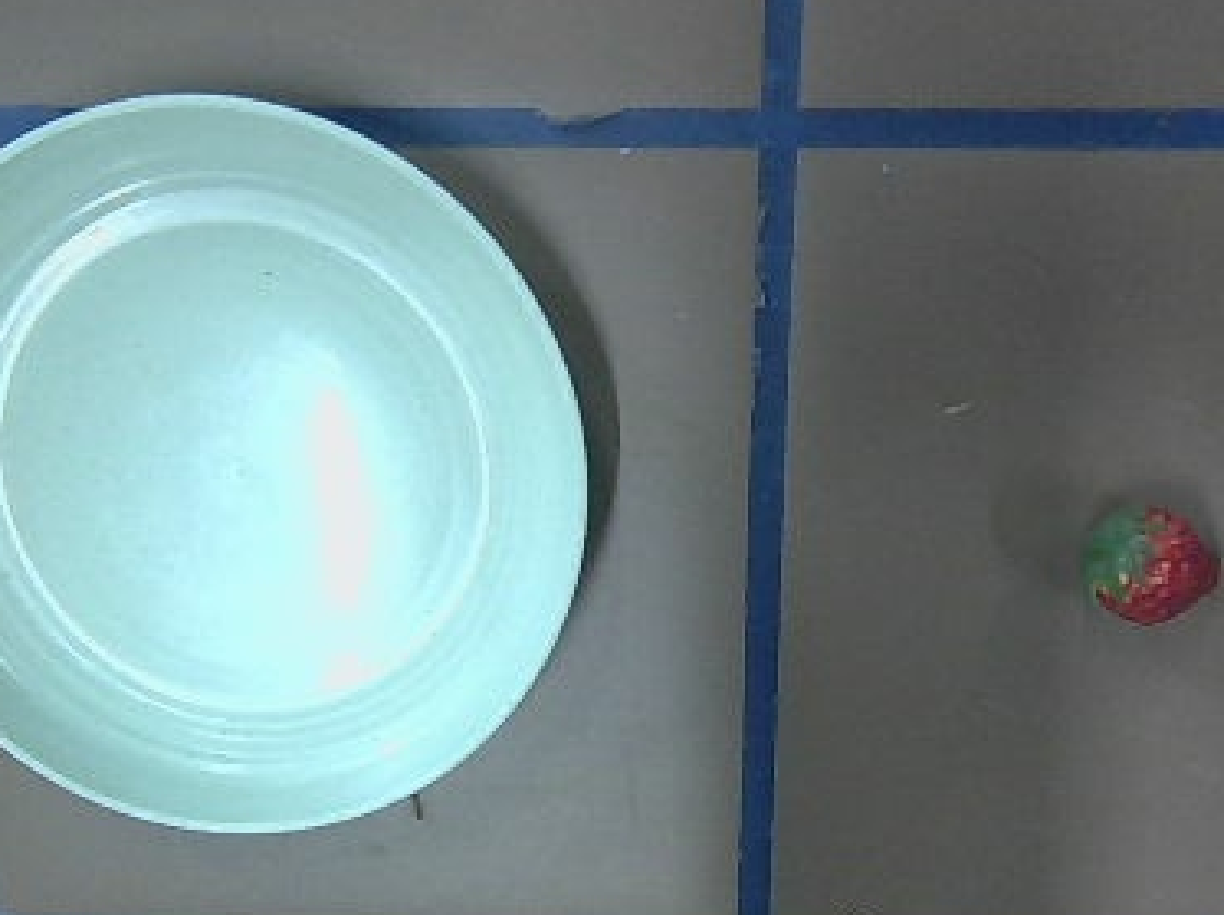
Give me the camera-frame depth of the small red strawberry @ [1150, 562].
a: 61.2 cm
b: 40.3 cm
b
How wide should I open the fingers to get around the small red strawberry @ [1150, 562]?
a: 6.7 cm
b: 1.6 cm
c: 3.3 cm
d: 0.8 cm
c
